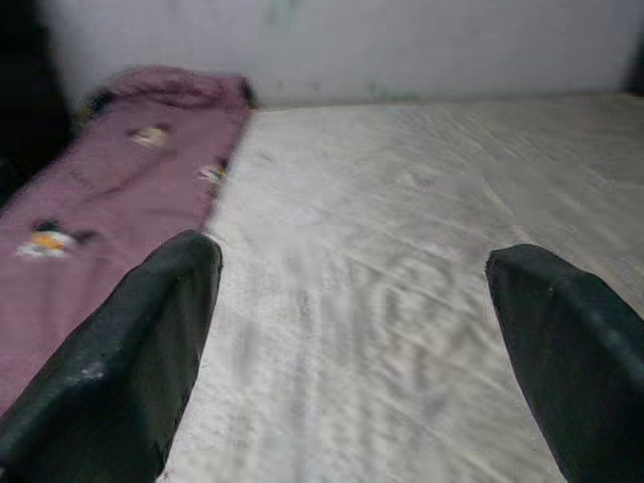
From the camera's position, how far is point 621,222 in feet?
2.51

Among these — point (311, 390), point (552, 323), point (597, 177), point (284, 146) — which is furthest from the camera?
point (284, 146)

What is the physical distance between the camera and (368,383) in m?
0.50

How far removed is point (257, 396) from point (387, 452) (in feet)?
0.54

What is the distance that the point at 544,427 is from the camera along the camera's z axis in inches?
3.19

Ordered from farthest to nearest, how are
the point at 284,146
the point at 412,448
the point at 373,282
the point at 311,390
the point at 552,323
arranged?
1. the point at 284,146
2. the point at 373,282
3. the point at 311,390
4. the point at 412,448
5. the point at 552,323

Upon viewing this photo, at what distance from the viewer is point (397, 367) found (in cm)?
51.8

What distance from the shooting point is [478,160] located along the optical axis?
3.260 feet

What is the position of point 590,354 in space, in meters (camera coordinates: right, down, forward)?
(0.043, 0.019, 0.067)

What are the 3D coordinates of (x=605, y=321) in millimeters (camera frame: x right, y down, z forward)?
(45, 14, 66)

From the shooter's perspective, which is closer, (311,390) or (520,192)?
(311,390)

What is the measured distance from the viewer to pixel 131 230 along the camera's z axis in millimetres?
759

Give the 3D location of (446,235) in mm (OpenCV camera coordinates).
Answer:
(222, -2, 744)

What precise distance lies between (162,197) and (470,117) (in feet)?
3.00

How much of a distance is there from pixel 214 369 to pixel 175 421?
0.48 m

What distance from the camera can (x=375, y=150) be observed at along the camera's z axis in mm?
1054

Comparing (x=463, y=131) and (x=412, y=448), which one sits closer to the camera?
(x=412, y=448)

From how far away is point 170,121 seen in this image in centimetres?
117.9

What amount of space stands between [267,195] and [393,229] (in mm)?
288

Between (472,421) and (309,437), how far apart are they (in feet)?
0.60

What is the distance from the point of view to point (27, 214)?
0.82 meters

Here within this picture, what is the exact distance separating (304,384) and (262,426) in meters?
0.07

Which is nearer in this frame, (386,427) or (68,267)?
(386,427)
